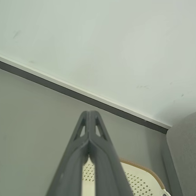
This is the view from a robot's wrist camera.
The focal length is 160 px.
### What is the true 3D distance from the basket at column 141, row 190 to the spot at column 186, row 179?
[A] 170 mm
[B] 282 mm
A

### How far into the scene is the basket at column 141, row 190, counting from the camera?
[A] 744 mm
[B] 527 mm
B

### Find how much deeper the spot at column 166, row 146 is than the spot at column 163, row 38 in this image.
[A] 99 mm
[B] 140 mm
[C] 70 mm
A

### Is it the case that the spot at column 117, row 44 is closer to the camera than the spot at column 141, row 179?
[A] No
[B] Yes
A

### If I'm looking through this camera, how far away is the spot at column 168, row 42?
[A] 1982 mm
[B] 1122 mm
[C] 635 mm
C

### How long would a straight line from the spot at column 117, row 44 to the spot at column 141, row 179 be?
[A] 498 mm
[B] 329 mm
A

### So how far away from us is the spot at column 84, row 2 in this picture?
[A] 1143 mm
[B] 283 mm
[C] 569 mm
C

